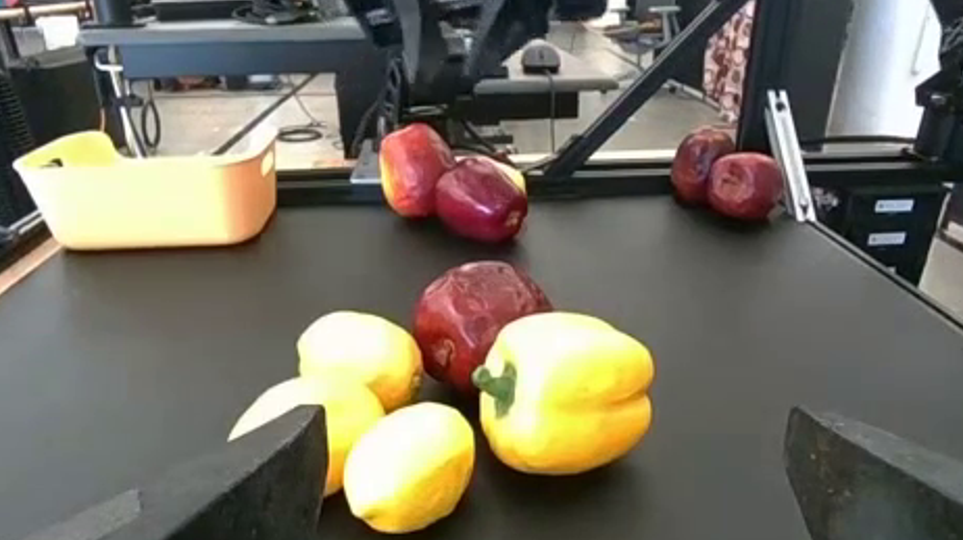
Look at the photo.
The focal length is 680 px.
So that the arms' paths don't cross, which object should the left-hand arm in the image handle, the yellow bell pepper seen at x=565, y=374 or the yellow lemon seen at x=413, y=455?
the yellow lemon
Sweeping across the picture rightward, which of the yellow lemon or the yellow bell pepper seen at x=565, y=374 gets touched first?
the yellow lemon
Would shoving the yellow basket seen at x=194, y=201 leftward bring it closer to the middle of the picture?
no
